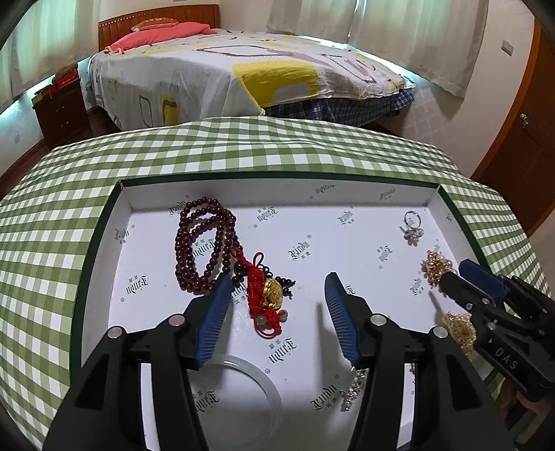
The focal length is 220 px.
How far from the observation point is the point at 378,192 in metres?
0.20

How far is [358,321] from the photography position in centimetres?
7.6

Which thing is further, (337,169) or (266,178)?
(337,169)

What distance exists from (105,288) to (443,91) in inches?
69.37

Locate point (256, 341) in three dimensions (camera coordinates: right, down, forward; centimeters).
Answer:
(-1.3, 7.2, 12.2)

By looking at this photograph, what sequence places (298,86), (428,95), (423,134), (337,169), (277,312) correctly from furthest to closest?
(423,134) → (428,95) → (298,86) → (337,169) → (277,312)

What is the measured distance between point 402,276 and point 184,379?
0.18m

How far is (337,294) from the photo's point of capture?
0.319ft

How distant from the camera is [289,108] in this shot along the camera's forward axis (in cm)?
40.8

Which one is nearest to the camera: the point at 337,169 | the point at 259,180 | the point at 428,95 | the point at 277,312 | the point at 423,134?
the point at 277,312

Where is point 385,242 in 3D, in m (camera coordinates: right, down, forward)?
(0.099, 0.015, 0.184)

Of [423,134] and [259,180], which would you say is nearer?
[259,180]

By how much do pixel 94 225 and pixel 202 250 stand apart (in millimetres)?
118

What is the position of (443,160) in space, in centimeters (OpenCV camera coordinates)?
(38.4, -14.9, 38.3)

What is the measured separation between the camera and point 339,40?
114.1 centimetres

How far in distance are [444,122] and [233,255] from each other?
1685 millimetres

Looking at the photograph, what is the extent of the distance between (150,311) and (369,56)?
68.40 inches

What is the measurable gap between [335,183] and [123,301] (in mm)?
195

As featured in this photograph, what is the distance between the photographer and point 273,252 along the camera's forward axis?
16.3cm

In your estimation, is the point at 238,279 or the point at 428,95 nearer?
the point at 238,279

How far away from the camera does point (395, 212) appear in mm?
210

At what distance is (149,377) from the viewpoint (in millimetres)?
94

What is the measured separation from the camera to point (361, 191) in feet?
0.64
